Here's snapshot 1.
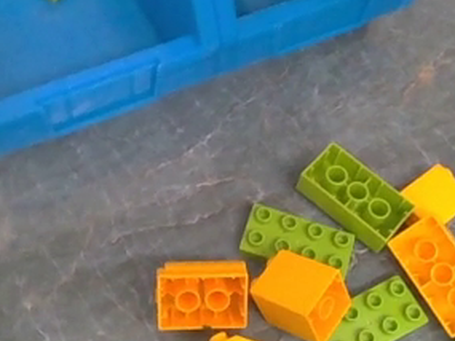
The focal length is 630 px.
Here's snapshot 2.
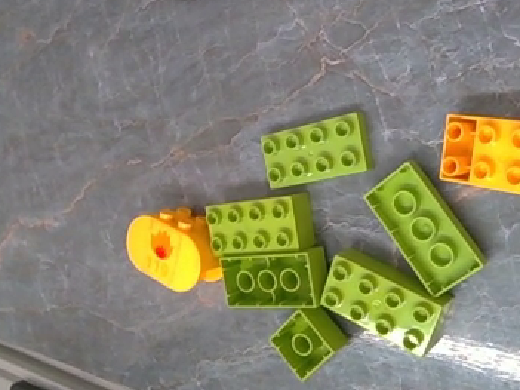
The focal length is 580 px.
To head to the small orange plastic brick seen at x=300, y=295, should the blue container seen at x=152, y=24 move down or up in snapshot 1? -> down
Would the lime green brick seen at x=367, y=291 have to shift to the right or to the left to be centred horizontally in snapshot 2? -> left
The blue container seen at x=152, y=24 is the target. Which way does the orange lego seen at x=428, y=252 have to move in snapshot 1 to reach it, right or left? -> left
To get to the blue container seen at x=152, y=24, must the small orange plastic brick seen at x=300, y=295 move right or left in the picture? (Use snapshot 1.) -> left
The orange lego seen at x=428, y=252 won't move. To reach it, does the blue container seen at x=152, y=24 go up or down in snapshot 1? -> down
